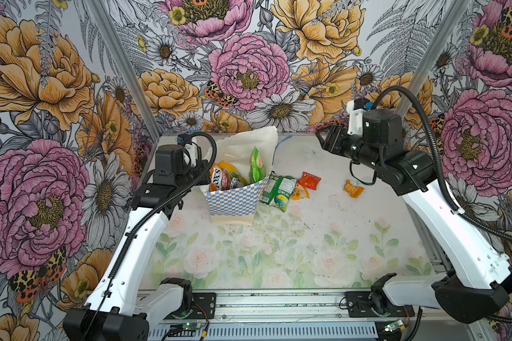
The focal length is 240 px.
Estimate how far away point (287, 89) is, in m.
1.07
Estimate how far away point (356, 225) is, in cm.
93.2
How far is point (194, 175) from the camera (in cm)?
64.1
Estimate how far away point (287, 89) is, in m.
1.07
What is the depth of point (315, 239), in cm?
89.9
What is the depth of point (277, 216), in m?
0.95
